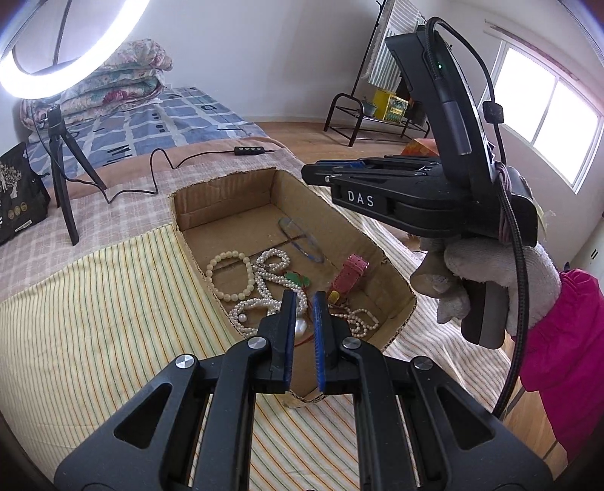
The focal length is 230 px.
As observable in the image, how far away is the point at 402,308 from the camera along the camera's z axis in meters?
0.228

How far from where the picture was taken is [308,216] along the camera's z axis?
31.2cm

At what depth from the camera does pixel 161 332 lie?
0.594 feet

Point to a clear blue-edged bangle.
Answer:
(302,240)

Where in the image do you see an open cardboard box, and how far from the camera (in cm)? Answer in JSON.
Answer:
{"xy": [226, 190], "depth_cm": 28.9}

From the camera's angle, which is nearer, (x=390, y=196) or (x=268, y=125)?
(x=390, y=196)

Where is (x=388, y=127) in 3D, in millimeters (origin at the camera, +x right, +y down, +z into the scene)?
(993, -1299, 2366)

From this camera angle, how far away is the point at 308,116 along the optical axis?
1873 mm

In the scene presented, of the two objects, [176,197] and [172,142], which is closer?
[176,197]

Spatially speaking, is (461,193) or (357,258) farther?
(357,258)

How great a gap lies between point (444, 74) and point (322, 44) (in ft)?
6.512

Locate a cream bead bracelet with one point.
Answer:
[230, 277]

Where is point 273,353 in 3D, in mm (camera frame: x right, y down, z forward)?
(-10, 41, 76)

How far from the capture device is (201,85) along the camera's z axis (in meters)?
1.170

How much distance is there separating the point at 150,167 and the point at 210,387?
428 mm

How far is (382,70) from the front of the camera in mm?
1431

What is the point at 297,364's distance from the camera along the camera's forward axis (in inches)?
7.61

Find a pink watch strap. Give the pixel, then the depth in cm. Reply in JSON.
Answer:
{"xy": [348, 273], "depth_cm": 21.6}

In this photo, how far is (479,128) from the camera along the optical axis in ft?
0.224

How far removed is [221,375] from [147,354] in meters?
0.169

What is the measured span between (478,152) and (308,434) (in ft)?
0.759
